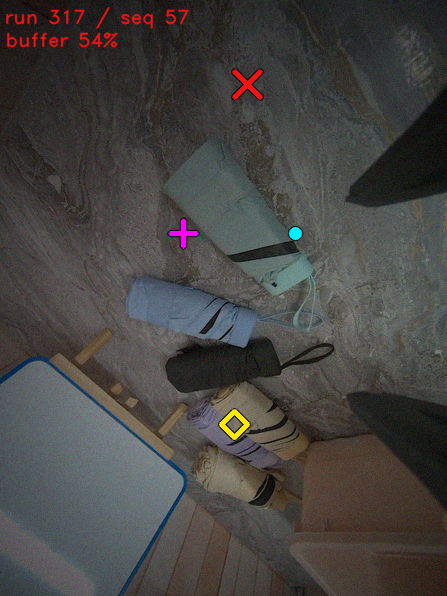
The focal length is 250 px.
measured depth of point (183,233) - 309 mm
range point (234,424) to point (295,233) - 282 mm
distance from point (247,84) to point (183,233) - 157 mm
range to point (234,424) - 371 mm
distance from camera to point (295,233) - 279 mm
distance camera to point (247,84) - 230 mm
